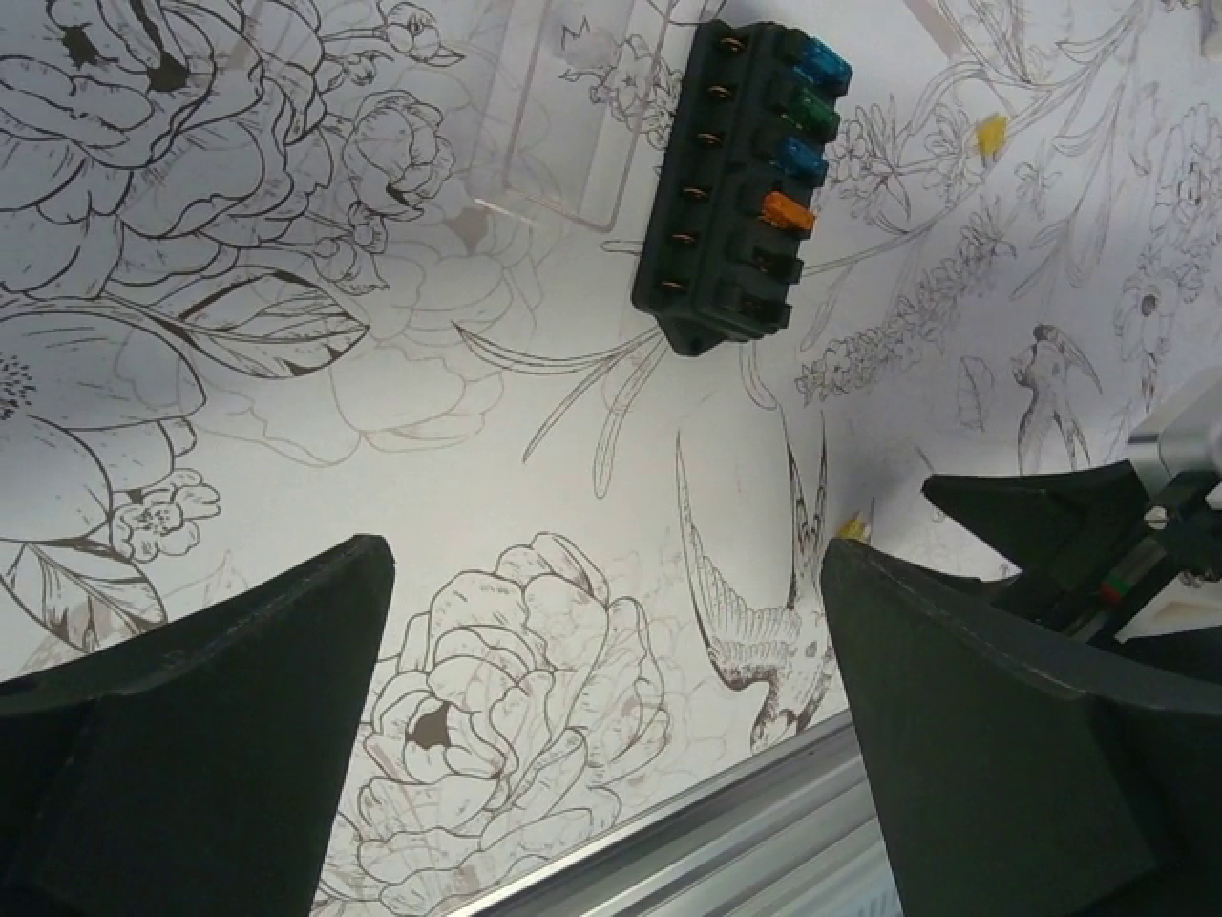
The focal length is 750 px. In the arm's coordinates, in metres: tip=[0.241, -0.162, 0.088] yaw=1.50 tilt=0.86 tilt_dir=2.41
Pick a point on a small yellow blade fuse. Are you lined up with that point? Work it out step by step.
Small yellow blade fuse: pixel (990, 132)
Where the gripper would land if lowered straight down: (421, 469)
Gap right in the image ~ 0.284 m
Gap up in the image ~ 0.121 m
Image right, in the arm's axes = (cos(yaw), sin(yaw)) = (cos(1.50), sin(1.50)) = (0.071, 0.997)
Image up, in the arm's axes = (-sin(yaw), cos(yaw)) = (-0.997, 0.071)
Move = gap right * image right + gap up * image up = 0.284 * (0.071, 0.997) + 0.121 * (-0.997, 0.071) = (-0.100, 0.292) m
New position = tip + move = (0.241, -0.162) + (-0.100, 0.292) = (0.141, 0.130) m
Distance to move = sqrt((-0.100)**2 + 0.292**2) = 0.309 m
Lined up (within 0.02 m)? 0.309 >= 0.02, so no
